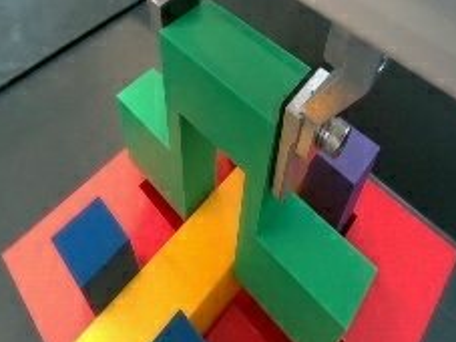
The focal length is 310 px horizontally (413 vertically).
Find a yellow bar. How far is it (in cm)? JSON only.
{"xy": [193, 274], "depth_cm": 18.0}
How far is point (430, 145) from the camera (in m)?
0.27
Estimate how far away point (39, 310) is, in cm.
20.1
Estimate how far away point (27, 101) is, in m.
0.37
